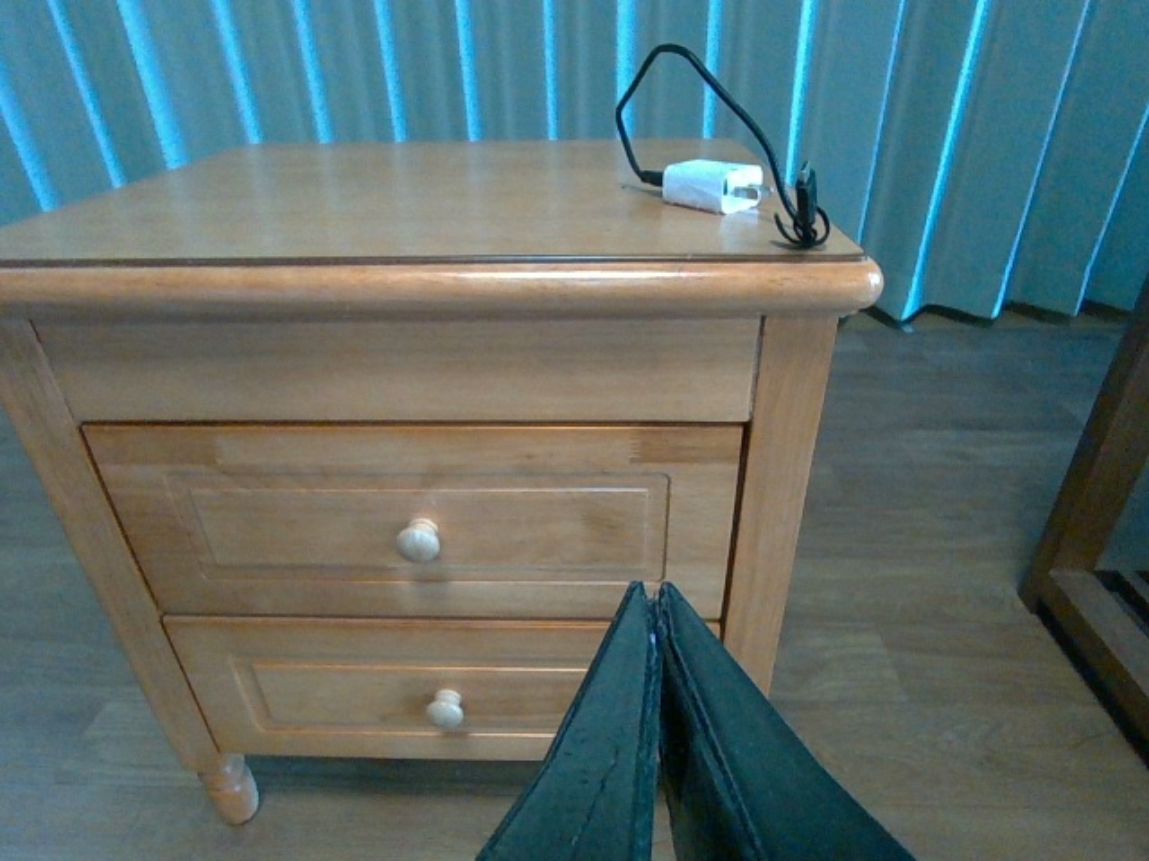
Q1. How long is the drawer near (248, 521) please in cm? No need to be exact.
A1. 37

